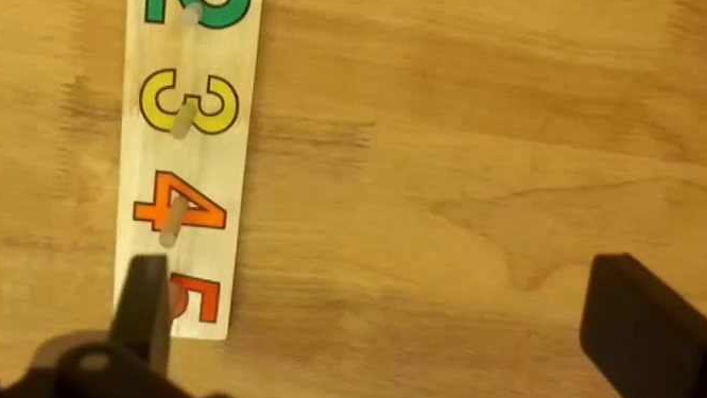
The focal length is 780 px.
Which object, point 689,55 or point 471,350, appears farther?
point 471,350

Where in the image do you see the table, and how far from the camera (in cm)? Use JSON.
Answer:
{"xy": [570, 78], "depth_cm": 34.4}

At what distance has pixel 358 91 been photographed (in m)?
0.336

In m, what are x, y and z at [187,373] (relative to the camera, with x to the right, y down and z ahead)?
(-0.081, 0.085, 0.374)

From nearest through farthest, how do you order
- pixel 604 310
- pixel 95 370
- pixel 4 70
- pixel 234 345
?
pixel 95 370 < pixel 604 310 < pixel 4 70 < pixel 234 345

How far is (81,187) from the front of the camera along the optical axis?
33.8 cm

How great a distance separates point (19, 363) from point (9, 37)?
0.159 meters

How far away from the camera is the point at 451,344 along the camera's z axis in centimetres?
38.1

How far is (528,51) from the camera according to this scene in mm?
338

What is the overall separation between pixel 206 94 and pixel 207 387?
147 millimetres

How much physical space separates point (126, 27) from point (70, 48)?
2.6cm

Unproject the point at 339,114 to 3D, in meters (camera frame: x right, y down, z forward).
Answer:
(-0.007, -0.037, 0.339)

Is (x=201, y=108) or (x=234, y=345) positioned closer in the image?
(x=201, y=108)

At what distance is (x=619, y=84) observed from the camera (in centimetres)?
34.7

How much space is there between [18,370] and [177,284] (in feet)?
0.312

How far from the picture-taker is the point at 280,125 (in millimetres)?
338

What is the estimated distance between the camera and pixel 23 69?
0.318 meters

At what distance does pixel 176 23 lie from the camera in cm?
31.6
